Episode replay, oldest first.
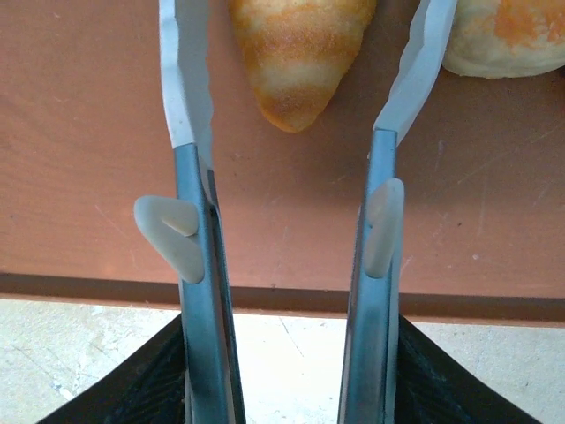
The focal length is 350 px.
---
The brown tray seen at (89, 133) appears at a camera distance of 17.8 cm.
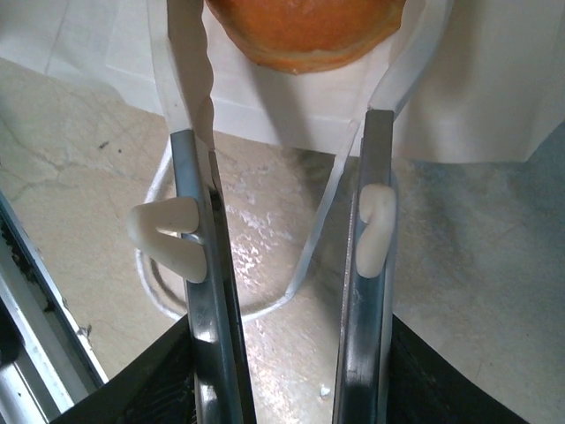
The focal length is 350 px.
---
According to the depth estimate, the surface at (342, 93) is 15.1 cm from the camera.
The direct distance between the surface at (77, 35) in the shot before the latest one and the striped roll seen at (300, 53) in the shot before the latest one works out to 12.1 cm.
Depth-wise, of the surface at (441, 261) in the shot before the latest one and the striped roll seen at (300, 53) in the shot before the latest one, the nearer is the striped roll seen at (300, 53) in the shot before the latest one.
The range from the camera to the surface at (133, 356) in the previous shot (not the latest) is 6.8 cm.
